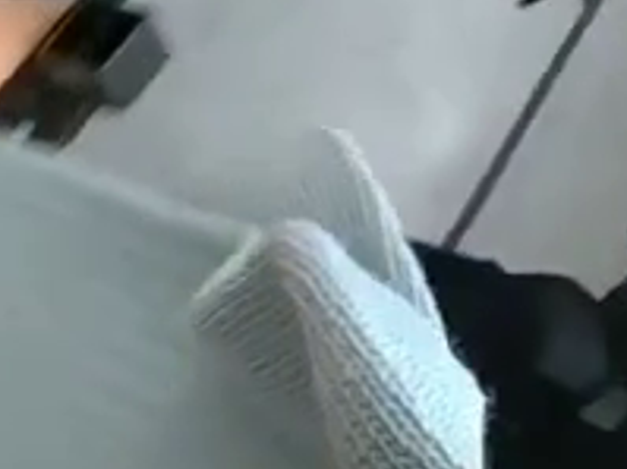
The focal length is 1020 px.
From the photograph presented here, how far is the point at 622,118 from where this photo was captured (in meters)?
3.667

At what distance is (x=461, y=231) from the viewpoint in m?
2.888

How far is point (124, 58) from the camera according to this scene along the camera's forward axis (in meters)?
0.474

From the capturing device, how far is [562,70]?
10.530ft

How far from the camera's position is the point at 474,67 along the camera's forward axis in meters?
2.796

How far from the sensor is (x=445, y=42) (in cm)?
265.7

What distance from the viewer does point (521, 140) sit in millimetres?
3074

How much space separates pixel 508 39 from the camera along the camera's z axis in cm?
291.3

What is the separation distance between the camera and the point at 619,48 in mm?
3543
